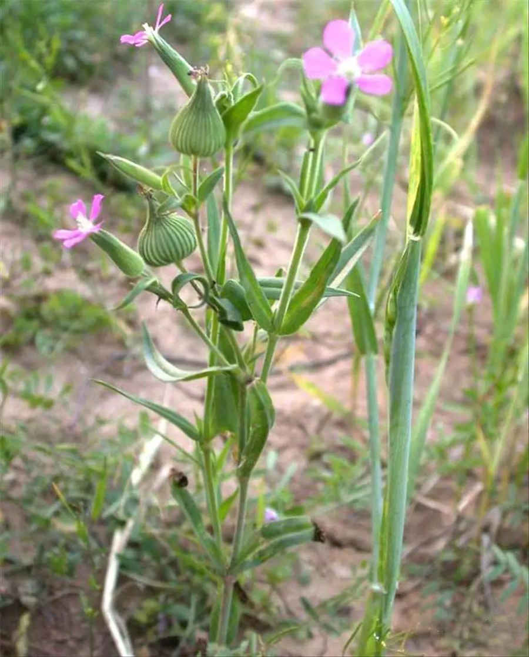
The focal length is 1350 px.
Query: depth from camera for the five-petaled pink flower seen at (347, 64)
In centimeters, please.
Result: 29.3
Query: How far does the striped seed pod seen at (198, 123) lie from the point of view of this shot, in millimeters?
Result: 307
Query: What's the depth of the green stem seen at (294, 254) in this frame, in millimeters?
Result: 324
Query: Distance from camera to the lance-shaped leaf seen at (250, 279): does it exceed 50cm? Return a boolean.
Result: False
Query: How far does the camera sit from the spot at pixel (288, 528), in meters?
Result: 0.381
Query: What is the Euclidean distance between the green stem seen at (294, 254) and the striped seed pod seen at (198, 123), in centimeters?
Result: 4.0
